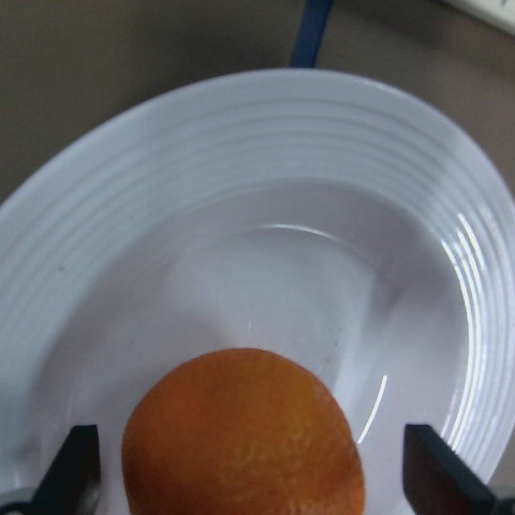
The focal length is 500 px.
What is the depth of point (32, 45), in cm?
16.1
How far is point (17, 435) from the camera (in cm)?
15.9
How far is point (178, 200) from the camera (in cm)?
16.4
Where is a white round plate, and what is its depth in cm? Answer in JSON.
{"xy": [306, 215], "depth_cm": 18.6}
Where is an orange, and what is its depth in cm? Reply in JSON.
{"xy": [239, 433], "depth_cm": 14.8}
